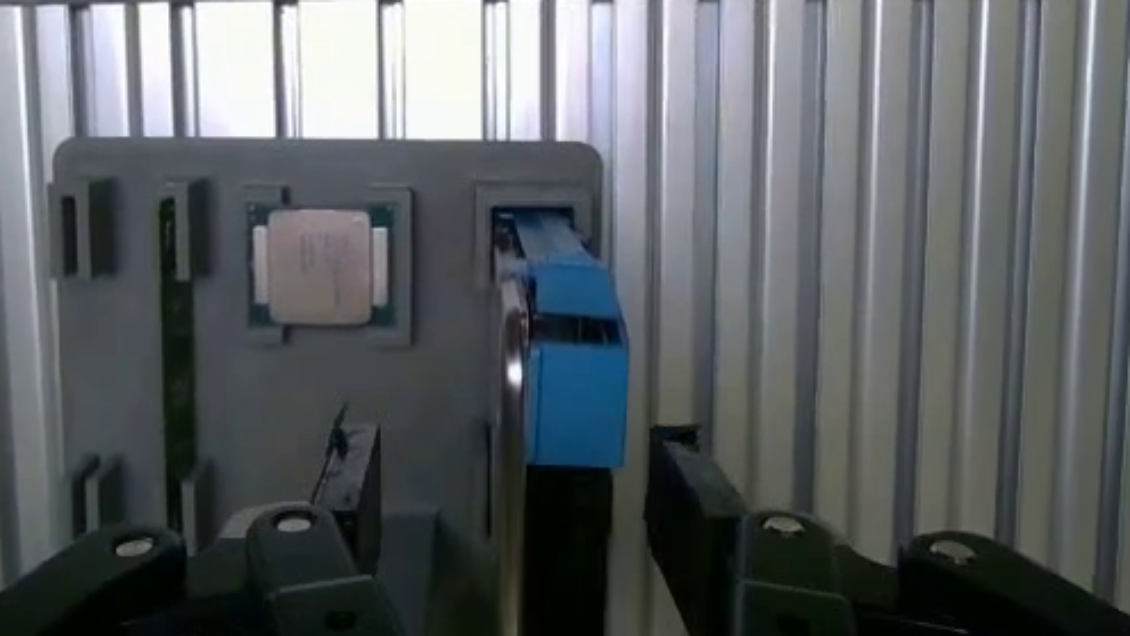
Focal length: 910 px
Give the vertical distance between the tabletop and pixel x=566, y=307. 14.6 centimetres
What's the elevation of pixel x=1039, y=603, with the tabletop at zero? 24.5 centimetres
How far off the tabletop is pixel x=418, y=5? 0.0 centimetres
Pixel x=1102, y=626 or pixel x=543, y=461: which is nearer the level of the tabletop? pixel x=543, y=461
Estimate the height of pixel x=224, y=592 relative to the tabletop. 23.7 centimetres
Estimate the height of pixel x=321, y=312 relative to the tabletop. 2.1 centimetres
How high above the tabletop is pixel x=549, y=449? 15.7 centimetres
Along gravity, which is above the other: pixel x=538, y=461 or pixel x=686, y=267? pixel x=538, y=461
